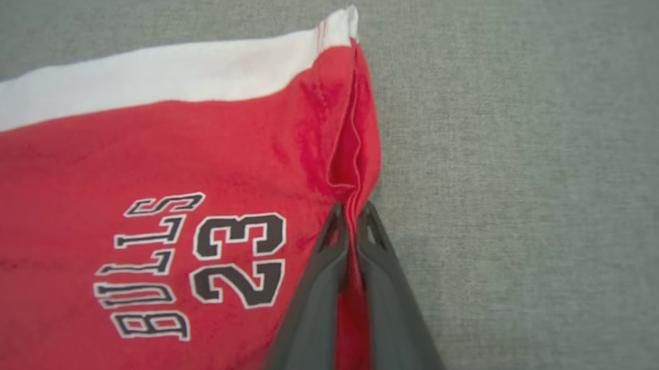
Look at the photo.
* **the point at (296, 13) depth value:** 0.144 m.
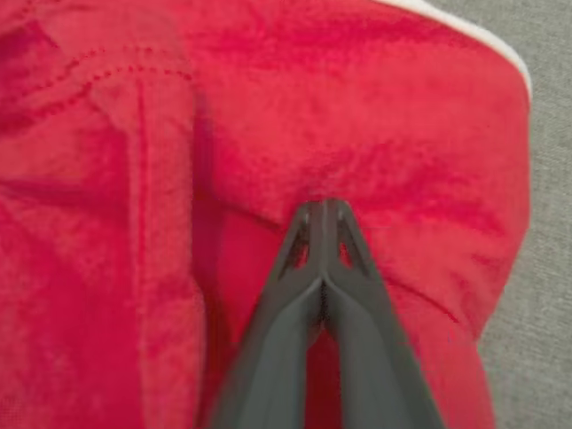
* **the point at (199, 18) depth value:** 0.118 m.
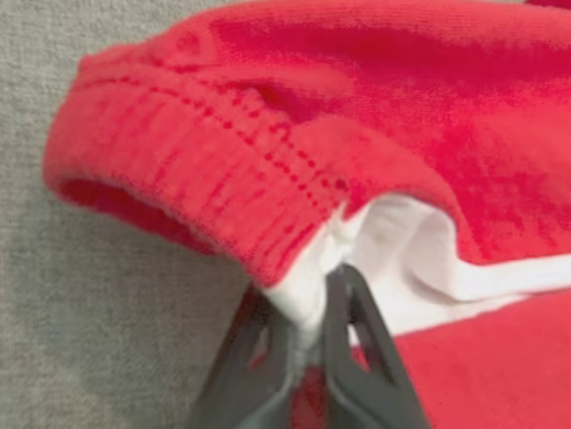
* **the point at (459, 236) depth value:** 0.132 m.
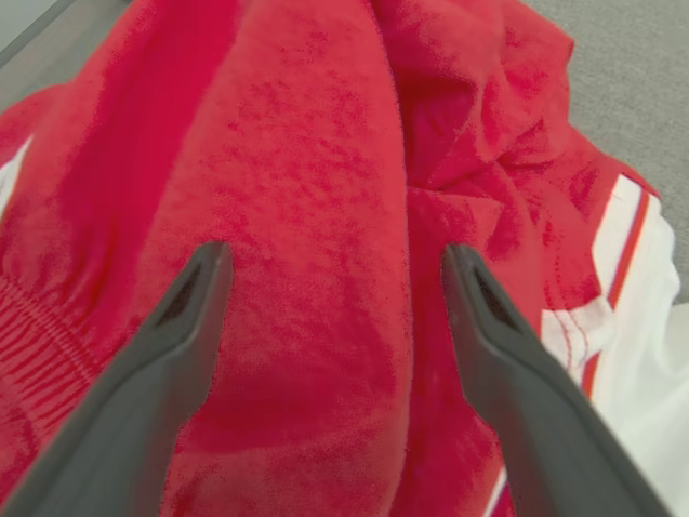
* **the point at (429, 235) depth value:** 0.127 m.
